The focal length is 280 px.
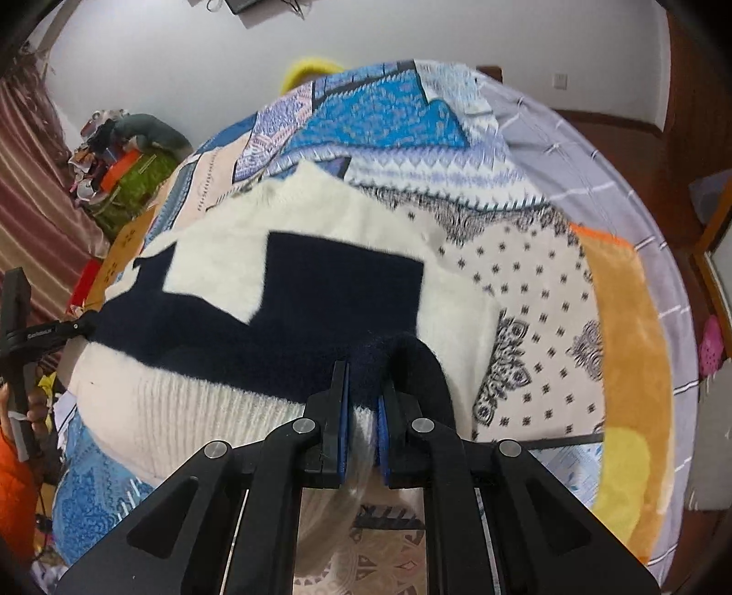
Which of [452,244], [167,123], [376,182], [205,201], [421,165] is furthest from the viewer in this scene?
[167,123]

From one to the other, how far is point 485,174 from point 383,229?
0.157 m

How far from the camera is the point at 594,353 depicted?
0.157m

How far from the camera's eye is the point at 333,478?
62mm

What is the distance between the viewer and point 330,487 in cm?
6.3

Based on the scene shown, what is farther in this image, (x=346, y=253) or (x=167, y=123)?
(x=167, y=123)

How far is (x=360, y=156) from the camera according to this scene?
0.956ft

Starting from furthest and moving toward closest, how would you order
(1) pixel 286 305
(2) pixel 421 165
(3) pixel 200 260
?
1. (2) pixel 421 165
2. (3) pixel 200 260
3. (1) pixel 286 305

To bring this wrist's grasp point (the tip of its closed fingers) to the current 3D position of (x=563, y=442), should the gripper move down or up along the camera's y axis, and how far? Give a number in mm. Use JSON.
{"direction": "down", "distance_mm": 62}

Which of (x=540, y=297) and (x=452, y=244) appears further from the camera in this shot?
(x=452, y=244)

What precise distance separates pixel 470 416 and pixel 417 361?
75mm

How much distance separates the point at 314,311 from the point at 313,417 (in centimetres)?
9.4

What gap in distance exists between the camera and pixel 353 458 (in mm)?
91

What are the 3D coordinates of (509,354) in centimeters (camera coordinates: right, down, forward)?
(11.0, 3.6, 18.2)

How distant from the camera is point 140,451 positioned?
11.2 cm

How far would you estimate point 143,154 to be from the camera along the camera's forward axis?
44.05 inches

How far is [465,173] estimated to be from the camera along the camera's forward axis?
0.876 ft

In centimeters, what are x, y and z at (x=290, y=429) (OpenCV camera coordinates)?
(-1.9, 3.6, 7.3)

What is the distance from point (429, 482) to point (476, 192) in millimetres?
270

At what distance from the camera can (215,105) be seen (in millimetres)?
1115

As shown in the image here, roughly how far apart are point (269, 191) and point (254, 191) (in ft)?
0.081

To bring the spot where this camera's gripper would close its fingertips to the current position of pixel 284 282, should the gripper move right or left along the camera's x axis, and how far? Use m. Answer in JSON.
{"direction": "left", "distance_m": 0.048}

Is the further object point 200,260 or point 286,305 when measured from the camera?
point 200,260

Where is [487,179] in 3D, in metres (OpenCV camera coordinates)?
(0.138, -0.133, 0.258)

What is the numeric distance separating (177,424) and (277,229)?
0.510 feet

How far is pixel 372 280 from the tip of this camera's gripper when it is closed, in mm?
69

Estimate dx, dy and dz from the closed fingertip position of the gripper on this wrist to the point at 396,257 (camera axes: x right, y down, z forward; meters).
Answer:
(0.024, -0.067, 0.053)
